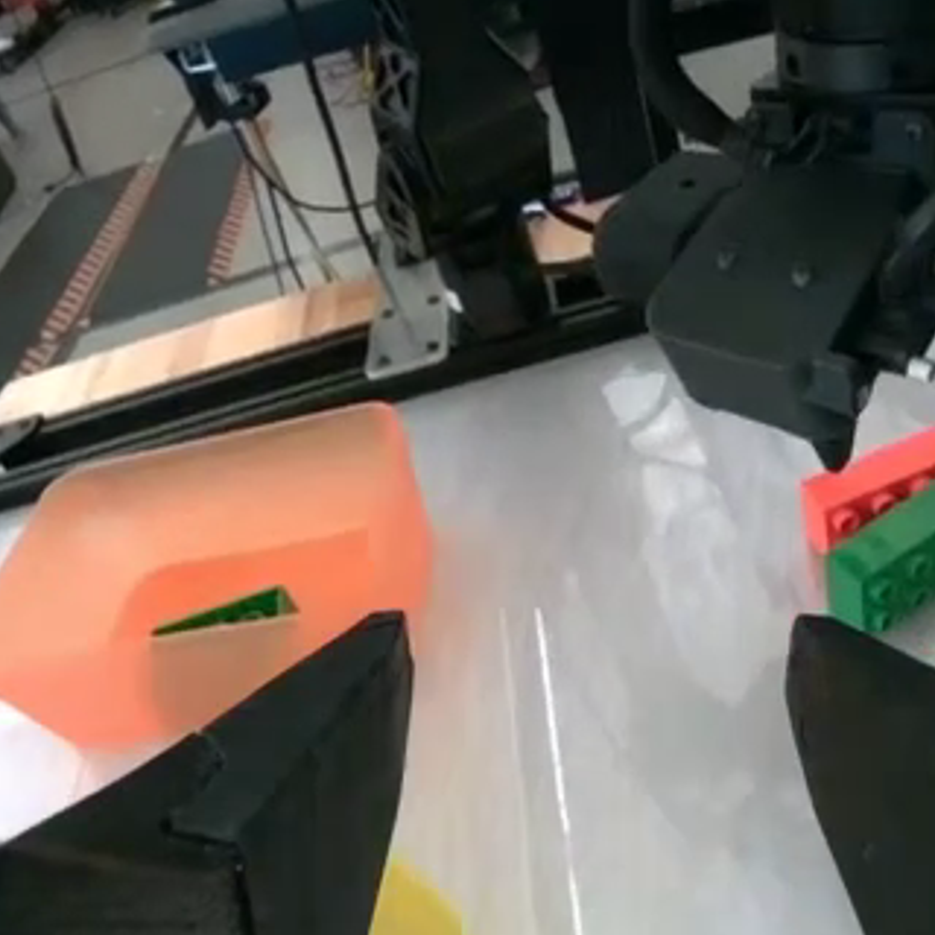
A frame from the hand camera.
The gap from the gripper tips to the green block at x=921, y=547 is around 24.9 cm.
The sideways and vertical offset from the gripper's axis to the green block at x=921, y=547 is 12.8 cm right and 7.4 cm down.
